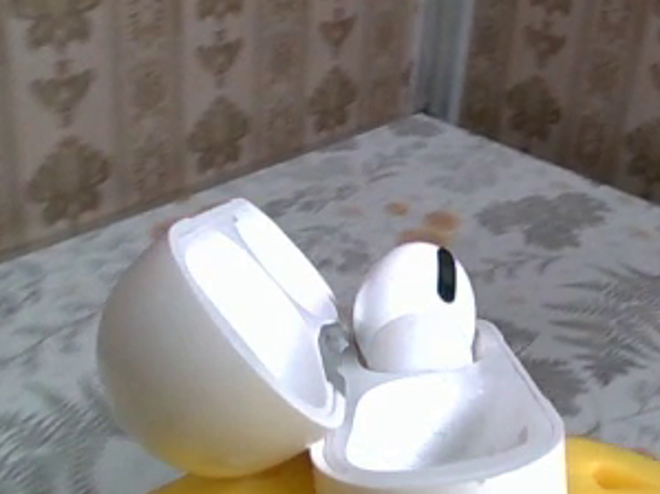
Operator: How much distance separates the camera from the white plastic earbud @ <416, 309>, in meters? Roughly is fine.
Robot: 0.08
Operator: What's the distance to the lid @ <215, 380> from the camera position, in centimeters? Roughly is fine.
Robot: 6
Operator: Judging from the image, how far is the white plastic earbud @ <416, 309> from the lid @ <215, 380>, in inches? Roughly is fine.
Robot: 1
